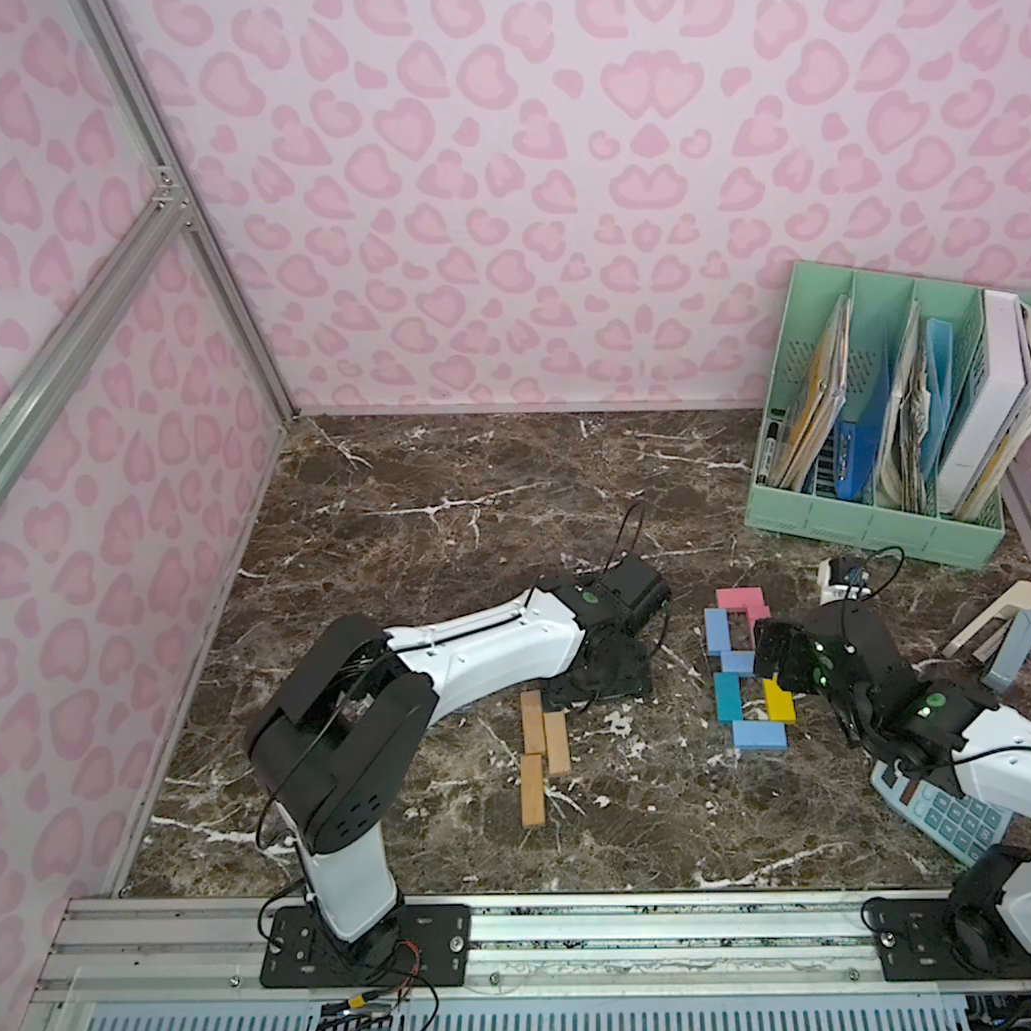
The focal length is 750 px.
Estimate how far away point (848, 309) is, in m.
0.982
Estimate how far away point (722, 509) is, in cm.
110.7
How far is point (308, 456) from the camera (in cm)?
118.6
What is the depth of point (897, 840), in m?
0.815
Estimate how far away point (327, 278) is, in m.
1.091
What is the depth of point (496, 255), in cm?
107.0
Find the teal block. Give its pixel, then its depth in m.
(727, 686), 0.920 m
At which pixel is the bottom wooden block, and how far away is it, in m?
(533, 781), 0.852 m
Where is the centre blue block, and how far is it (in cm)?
(747, 734), 88.0 cm
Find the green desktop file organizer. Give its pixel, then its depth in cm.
(893, 414), 94.0 cm
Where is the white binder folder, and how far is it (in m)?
(999, 388), 0.898 m
